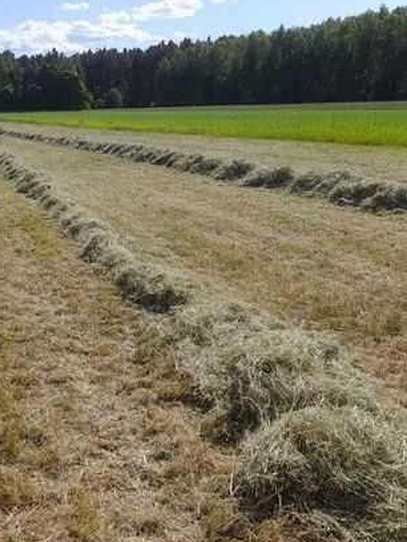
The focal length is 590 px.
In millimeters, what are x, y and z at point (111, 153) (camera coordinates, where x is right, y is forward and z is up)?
(-4165, 26573, 5234)

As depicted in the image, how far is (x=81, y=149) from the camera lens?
97.3ft

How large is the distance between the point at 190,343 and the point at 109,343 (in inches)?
34.6

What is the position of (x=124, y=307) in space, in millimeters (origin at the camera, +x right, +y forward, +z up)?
(-947, 6938, -439)

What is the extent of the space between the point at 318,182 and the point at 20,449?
39.0 feet

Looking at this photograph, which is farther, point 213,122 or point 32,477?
point 213,122

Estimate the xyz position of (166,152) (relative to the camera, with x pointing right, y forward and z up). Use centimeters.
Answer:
(-140, 2243, 443)

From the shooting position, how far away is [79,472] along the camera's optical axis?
12.2 ft

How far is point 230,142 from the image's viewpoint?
28092 mm

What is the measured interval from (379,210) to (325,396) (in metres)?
8.79

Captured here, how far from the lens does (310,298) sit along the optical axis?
7258mm

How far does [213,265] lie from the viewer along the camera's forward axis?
872 cm

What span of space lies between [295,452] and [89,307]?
392 cm

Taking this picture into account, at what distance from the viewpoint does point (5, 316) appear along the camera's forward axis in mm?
6591

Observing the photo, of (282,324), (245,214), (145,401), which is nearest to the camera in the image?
(145,401)

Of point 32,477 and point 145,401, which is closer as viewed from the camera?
point 32,477

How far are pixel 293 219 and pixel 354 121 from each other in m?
26.7

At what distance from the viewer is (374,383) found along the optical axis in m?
4.99

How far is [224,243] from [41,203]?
550 centimetres

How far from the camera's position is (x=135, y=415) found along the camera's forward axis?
4.47 metres

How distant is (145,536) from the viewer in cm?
313

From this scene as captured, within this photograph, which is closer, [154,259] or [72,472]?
[72,472]

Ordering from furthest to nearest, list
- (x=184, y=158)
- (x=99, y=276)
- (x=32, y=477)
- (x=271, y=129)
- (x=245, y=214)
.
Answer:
(x=271, y=129) > (x=184, y=158) > (x=245, y=214) > (x=99, y=276) > (x=32, y=477)
